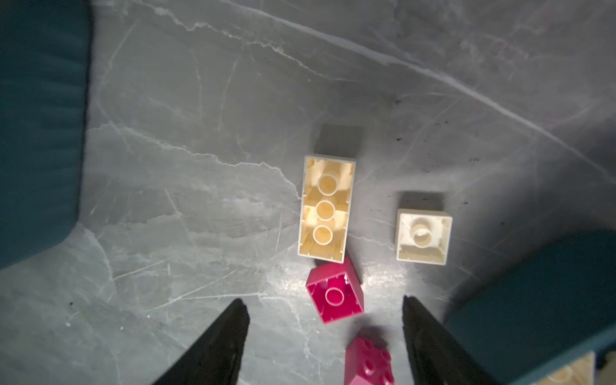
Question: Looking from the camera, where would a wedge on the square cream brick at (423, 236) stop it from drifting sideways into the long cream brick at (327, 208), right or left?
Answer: left

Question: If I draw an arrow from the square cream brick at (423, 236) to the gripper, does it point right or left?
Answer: left

